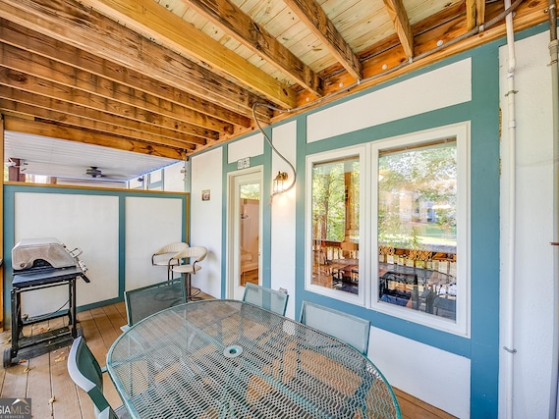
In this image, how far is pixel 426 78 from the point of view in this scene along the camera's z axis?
74.5 inches

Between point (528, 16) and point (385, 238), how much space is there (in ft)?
5.84

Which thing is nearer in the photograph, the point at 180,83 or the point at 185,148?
the point at 180,83

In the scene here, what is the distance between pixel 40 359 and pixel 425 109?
4296 mm

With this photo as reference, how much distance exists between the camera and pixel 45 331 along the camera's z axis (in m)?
2.92

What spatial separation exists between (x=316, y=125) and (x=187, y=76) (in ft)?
4.59

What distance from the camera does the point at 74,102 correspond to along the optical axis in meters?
2.60

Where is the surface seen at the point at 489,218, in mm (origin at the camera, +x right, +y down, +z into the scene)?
(1477, 62, 1619)

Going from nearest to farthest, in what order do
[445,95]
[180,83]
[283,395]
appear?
1. [283,395]
2. [445,95]
3. [180,83]

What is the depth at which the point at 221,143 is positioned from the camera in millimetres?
4019

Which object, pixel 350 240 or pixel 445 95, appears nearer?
pixel 445 95

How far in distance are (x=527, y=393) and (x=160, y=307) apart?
9.11 ft

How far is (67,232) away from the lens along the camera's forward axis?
350 cm

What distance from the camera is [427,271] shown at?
2.00m

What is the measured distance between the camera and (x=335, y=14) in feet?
5.63

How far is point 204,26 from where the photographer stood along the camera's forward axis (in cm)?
184

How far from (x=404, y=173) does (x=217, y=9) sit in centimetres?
188

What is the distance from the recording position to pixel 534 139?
4.88ft

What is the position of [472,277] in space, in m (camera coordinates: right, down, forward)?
(1.40, 0.49, 1.68)

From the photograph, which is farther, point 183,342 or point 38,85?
point 38,85

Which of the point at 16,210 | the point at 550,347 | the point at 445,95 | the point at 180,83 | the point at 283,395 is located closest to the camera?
the point at 283,395

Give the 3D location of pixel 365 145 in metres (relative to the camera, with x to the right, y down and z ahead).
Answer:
(0.83, -0.62, 2.24)

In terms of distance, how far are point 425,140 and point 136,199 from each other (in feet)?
14.1
